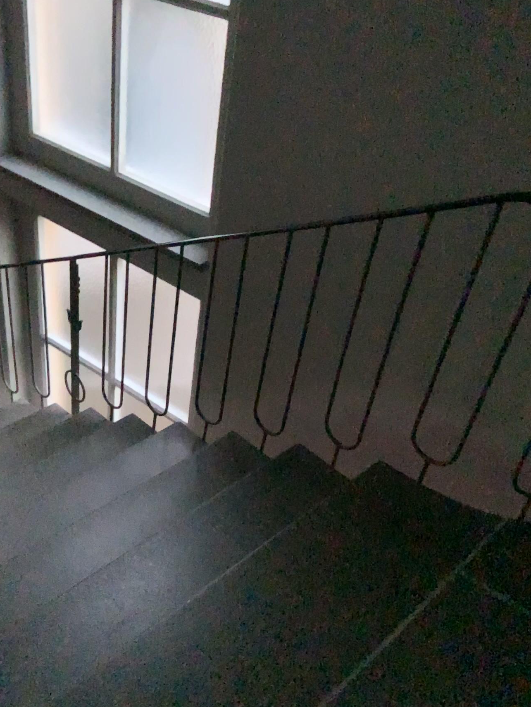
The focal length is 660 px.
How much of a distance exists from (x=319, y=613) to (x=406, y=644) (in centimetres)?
21

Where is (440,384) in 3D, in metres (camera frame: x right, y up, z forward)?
(0.62, -0.11, 2.34)

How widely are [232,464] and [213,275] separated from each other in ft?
2.75

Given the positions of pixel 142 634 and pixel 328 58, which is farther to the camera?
pixel 328 58

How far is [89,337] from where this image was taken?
4112mm

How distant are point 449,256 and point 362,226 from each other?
300 millimetres

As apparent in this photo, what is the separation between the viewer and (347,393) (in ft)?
8.16

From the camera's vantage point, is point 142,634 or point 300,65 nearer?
point 142,634

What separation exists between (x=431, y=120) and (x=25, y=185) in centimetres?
239

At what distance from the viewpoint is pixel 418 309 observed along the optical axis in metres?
2.21

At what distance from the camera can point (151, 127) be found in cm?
301

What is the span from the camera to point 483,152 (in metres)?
1.93

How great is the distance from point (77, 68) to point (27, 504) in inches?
81.7

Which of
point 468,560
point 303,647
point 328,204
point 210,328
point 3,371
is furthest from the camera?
point 3,371

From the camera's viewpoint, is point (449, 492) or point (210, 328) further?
point (210, 328)

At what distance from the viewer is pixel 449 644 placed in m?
1.54

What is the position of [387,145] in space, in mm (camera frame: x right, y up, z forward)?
(392, 668, 2100)

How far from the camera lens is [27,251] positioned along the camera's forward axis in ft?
12.6

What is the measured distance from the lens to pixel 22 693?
142cm

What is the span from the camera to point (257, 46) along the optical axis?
7.42 ft

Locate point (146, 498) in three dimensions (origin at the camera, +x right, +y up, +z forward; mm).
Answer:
(-400, -485, 2215)

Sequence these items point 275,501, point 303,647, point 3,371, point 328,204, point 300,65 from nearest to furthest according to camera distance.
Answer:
point 303,647
point 275,501
point 300,65
point 328,204
point 3,371

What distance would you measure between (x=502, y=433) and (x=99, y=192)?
2224 millimetres
